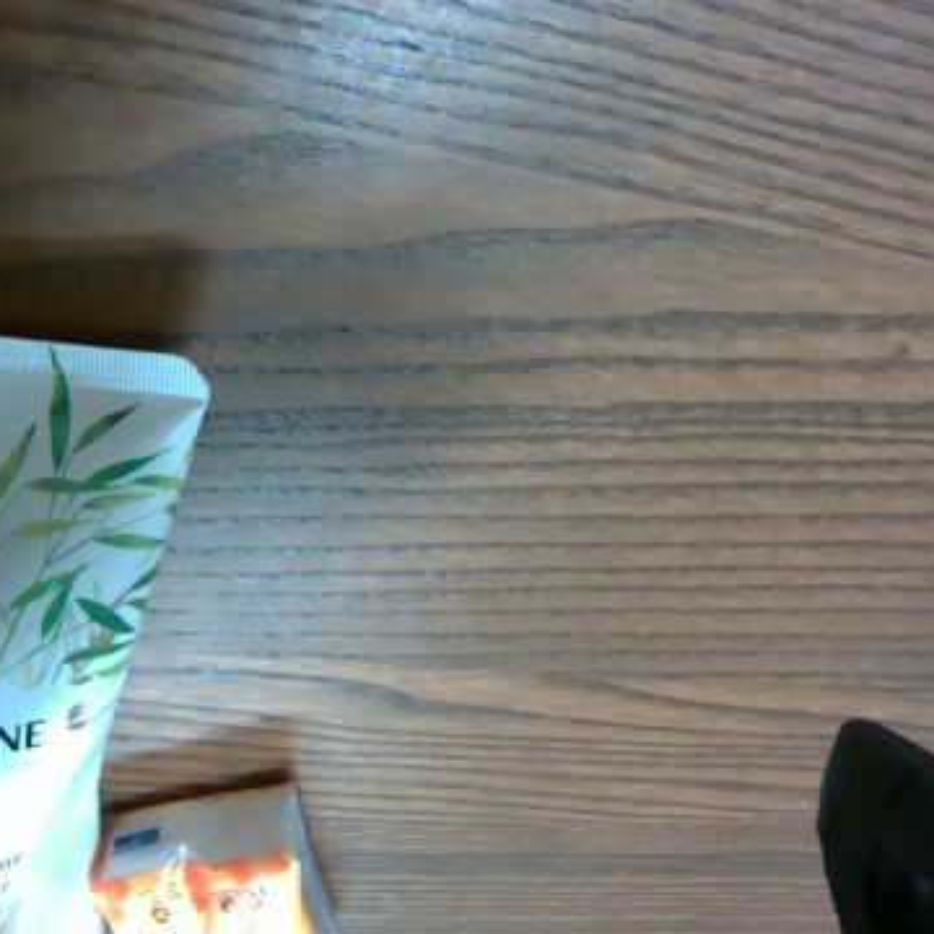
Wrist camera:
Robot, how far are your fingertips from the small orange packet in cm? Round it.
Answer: Estimated at 13 centimetres.
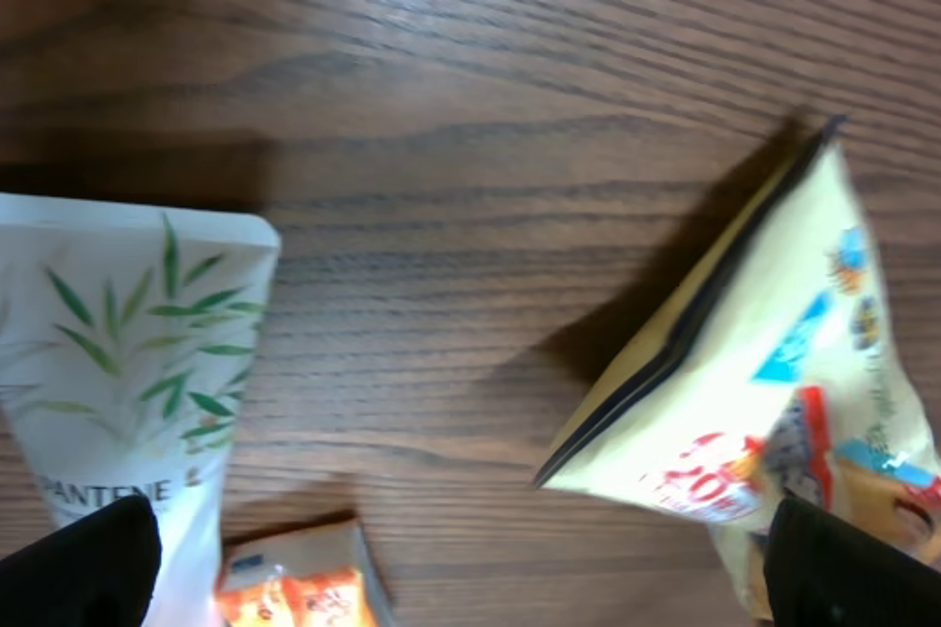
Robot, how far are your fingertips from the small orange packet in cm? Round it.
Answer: Estimated at 13 centimetres.
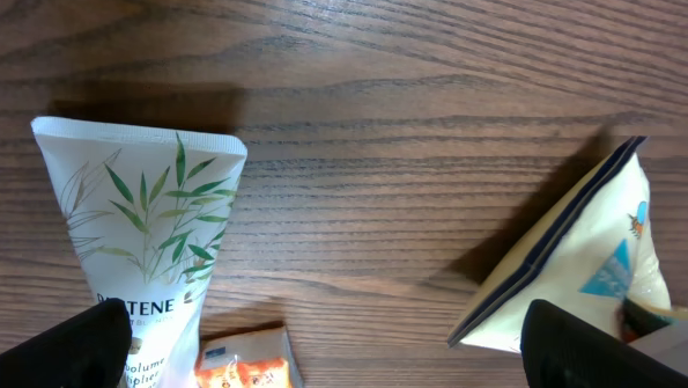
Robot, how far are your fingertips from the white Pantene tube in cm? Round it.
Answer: Estimated at 9 centimetres.
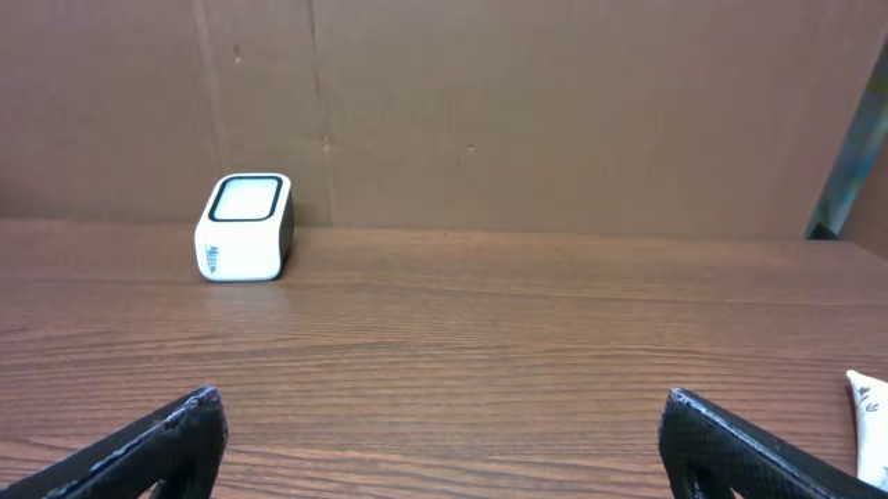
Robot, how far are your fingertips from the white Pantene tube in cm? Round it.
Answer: Estimated at 41 centimetres.
